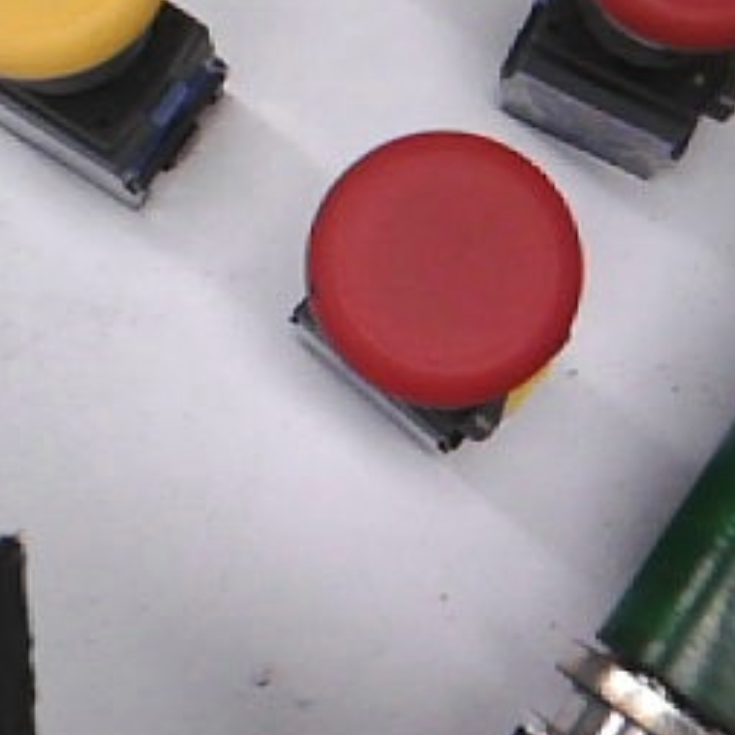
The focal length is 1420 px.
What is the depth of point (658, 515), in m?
0.26
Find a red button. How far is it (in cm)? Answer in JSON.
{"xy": [443, 265], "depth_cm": 19.4}
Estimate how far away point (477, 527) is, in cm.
26.1
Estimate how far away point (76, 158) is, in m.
0.25
